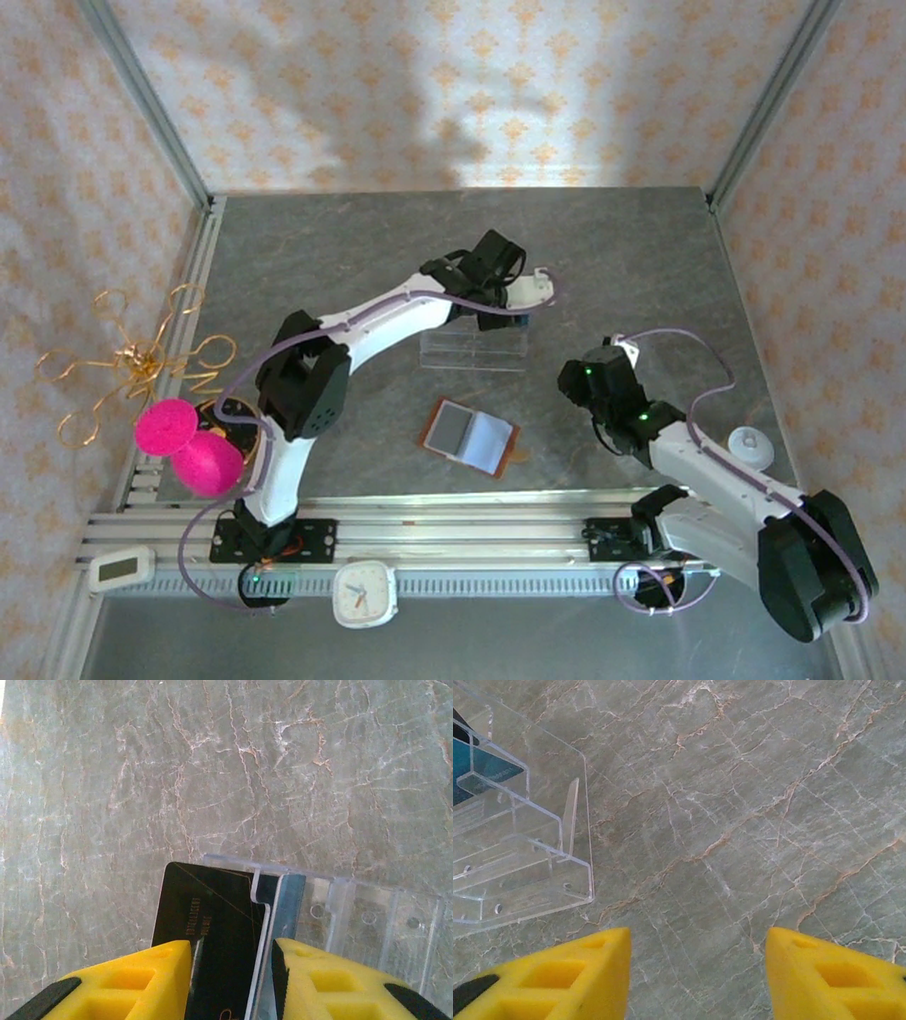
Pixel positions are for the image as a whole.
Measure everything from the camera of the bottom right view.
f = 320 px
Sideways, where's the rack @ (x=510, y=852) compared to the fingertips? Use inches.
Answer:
left 5.0in
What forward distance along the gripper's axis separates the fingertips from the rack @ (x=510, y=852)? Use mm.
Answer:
114mm
